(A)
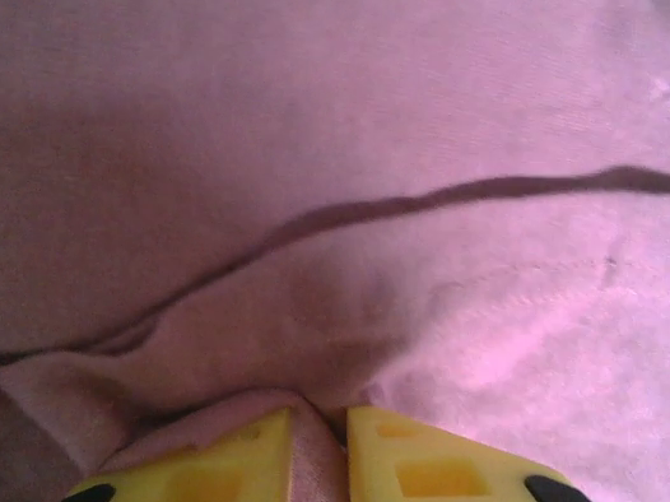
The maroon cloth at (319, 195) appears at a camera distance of 0.083 meters.
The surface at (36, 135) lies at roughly 0.067 meters from the camera.
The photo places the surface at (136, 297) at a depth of 0.076 meters.
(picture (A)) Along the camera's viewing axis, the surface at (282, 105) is 0.077 meters out.
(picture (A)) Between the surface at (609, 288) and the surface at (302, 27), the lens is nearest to the surface at (302, 27).
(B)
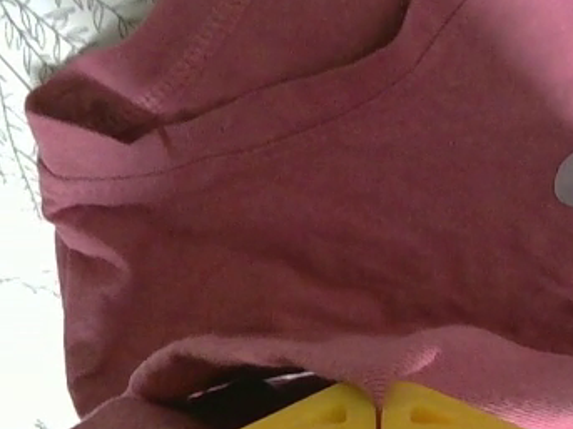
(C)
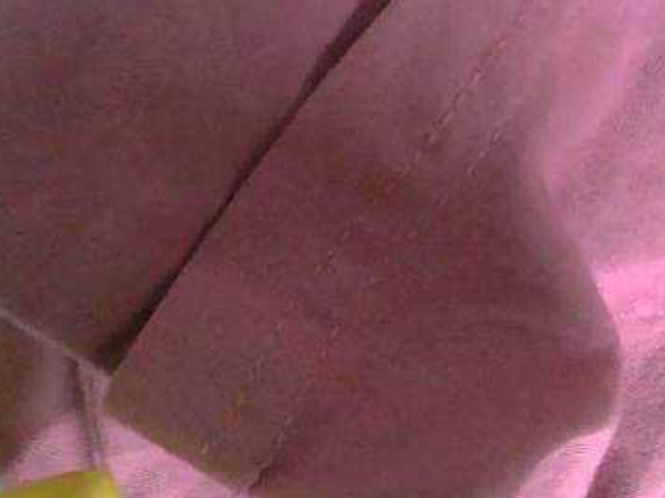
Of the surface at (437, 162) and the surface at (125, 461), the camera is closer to the surface at (437, 162).
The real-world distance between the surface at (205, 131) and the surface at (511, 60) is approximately 0.043 meters.
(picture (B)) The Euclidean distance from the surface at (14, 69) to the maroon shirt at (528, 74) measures 0.149 meters.
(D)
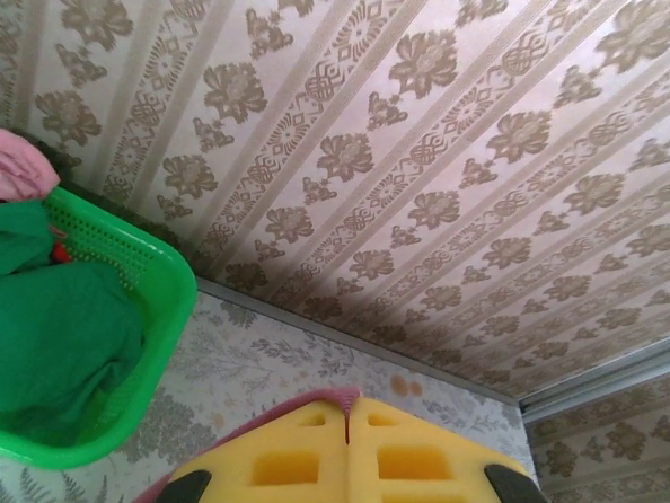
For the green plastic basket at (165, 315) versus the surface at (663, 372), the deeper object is the surface at (663, 372).
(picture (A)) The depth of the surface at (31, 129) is 0.066 meters.
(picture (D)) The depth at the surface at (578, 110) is 0.457 meters.
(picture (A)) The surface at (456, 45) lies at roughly 0.087 meters from the camera.
